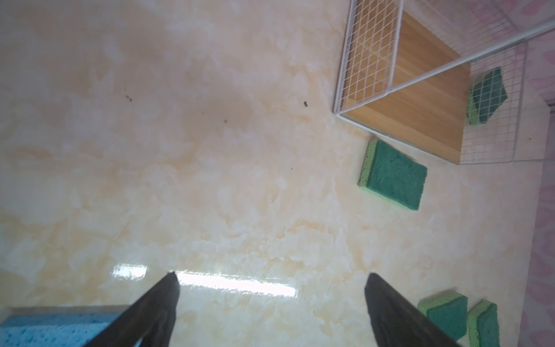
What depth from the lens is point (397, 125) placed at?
0.30m

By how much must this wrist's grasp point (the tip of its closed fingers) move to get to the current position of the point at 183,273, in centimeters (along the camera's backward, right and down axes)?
(-10.7, -9.1, 4.8)

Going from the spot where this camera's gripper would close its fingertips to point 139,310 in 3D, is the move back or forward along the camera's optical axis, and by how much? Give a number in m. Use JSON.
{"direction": "back", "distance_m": 0.025}

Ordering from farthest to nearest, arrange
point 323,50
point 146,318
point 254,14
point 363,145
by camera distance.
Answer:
1. point 363,145
2. point 323,50
3. point 254,14
4. point 146,318

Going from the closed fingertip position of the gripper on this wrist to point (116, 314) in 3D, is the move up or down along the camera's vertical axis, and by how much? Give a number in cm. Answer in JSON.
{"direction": "down", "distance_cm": 7.1}

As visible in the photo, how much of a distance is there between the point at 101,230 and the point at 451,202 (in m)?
0.55

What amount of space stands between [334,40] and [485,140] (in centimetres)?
43.1

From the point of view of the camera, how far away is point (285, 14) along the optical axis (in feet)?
0.80

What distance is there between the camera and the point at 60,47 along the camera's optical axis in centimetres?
16.6

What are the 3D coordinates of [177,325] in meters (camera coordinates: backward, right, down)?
(-0.200, -0.097, 0.147)

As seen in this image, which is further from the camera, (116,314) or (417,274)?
(417,274)

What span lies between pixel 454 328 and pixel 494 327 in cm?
15.3

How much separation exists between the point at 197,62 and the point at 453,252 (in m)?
0.54

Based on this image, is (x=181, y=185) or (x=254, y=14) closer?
(x=181, y=185)

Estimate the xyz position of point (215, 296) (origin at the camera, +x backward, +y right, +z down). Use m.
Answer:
(-0.215, -0.062, 0.128)

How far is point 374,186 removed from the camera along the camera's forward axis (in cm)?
27.5

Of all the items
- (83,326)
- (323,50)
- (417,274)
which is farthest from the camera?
(417,274)

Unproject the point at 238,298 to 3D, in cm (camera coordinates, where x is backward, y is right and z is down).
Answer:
(-22.4, -3.9, 13.5)

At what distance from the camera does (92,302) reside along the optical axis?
17.4 centimetres

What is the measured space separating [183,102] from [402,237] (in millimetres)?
378

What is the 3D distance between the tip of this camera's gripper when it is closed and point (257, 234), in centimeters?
14.0

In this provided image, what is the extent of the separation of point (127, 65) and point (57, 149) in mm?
91

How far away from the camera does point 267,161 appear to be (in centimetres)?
23.7

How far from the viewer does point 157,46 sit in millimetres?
193

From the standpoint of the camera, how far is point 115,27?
180 millimetres

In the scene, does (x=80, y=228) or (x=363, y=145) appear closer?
(x=80, y=228)

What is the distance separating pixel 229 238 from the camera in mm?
220
